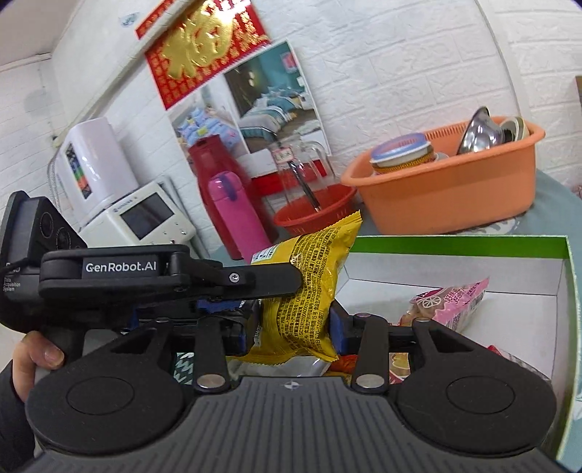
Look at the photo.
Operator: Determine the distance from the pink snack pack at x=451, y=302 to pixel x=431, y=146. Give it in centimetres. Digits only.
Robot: 28.4
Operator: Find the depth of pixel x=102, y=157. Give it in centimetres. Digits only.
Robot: 61.9
